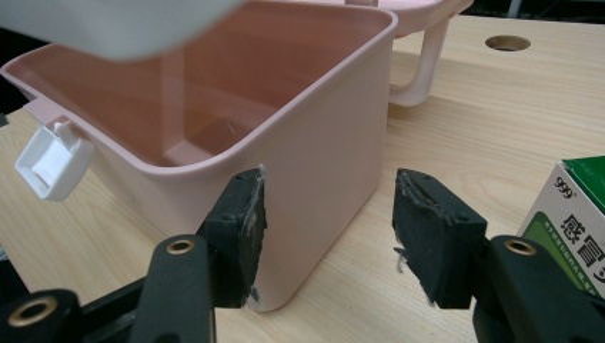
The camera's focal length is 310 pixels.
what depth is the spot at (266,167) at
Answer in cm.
10.1 centimetres

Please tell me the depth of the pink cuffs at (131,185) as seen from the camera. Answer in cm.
I can't spot any pink cuffs.

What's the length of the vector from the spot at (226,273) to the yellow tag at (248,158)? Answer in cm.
I can't spot any yellow tag.

